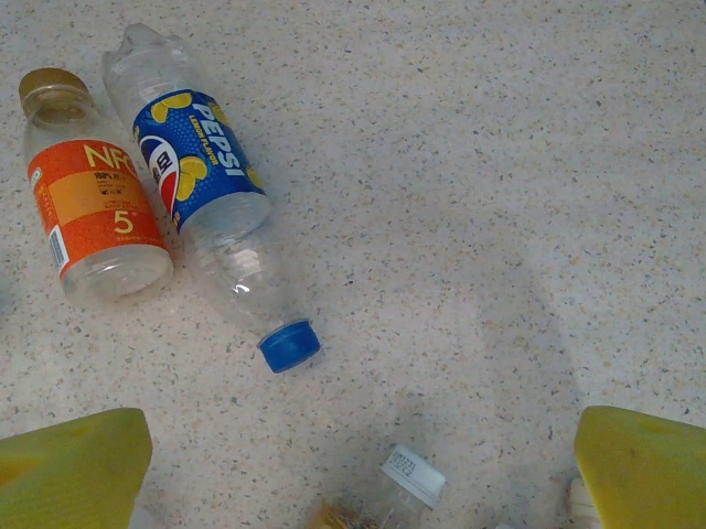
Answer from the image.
If you subtract the horizontal image position of the orange-labelled bottle at column 94, row 204 from that of the Pepsi bottle at column 204, row 165, measured from the left edge, is the result positive? Yes
The arm nudges the small bottle at column 414, row 476 directly toward the Pepsi bottle at column 204, row 165. In which image direction does the small bottle at column 414, row 476 move, right or left? Left
If the orange-labelled bottle at column 94, row 204 tows the small bottle at column 414, row 476 behind it, which way is the pair heading in the image, right or left? Left
If y grows downward from the top of the photo, does the small bottle at column 414, row 476 have a smaller y than the orange-labelled bottle at column 94, row 204? No
